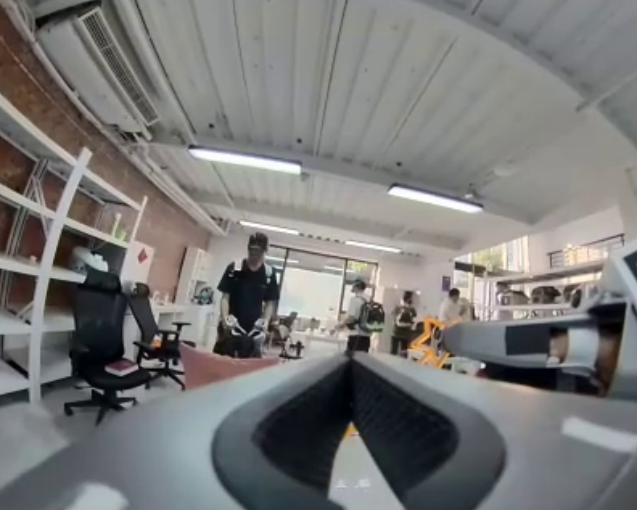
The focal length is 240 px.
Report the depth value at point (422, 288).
4.84 m

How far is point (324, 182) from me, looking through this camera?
3.30 m

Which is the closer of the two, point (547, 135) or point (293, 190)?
point (547, 135)

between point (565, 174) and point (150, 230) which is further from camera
point (150, 230)

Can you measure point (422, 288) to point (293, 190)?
3.31 m

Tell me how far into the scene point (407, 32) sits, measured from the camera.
1.11 m

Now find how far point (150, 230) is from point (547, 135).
5.13 m

